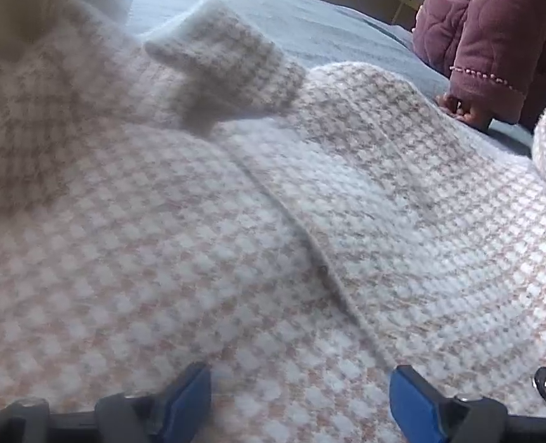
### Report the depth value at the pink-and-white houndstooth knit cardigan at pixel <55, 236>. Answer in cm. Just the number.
18.7

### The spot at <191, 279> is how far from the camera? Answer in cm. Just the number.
19.1

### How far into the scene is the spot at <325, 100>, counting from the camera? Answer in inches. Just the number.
13.4

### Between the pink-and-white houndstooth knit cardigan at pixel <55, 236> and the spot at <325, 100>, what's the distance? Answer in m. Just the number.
0.222

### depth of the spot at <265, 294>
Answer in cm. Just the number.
19.9

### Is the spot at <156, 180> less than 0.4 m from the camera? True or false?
True.

